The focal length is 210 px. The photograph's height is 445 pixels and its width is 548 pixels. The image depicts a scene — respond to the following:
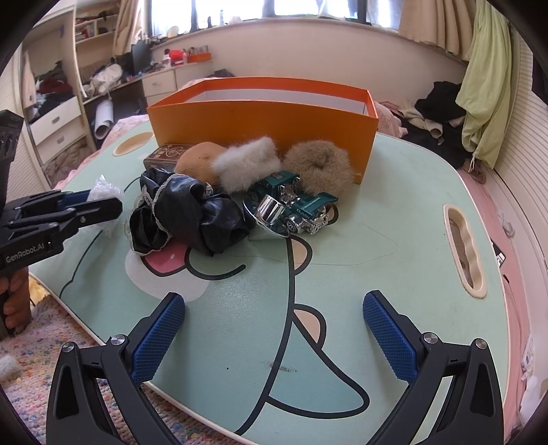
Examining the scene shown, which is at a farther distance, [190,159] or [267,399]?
[190,159]

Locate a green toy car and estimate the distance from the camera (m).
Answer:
(291, 205), 0.137 m

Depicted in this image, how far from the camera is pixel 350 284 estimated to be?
0.394 ft

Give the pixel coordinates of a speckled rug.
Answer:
[41, 363]

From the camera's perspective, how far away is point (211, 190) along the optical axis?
4.77 inches

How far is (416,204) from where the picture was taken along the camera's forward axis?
0.542ft

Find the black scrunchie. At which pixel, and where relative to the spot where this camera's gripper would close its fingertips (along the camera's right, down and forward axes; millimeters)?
(185, 212), offset (-49, -48, -21)

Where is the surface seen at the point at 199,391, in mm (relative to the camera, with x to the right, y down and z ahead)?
(-37, 80, 81)

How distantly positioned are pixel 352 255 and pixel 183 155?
158 mm

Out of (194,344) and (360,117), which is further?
(360,117)

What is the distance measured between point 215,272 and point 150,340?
63mm

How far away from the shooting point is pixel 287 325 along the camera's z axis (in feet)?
0.347

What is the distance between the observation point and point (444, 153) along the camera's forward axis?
0.667 m

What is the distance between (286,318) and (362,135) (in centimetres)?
14.2

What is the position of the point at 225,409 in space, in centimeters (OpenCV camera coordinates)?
(-2.4, 8.6, 7.5)

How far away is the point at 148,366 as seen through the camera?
62 mm

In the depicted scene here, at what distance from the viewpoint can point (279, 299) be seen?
0.116 m

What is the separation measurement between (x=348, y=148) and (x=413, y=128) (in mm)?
1007

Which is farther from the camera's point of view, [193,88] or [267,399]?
[193,88]

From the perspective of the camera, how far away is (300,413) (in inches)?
2.91

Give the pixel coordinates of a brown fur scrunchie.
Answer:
(319,164)

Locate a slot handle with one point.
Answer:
[464, 249]
